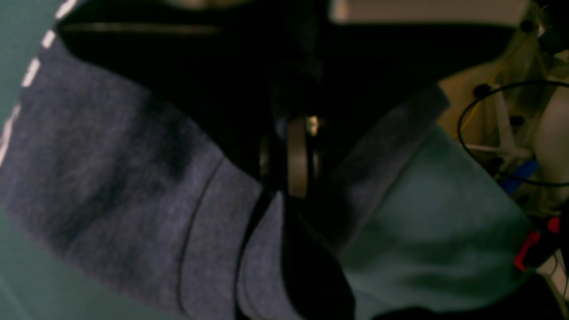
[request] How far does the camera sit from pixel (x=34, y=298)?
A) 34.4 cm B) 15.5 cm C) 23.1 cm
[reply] B
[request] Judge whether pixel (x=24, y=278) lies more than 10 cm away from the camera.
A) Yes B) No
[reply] A
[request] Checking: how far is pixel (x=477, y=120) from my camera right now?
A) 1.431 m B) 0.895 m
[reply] A
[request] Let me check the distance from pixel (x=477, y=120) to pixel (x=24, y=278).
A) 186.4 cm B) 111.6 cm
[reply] A
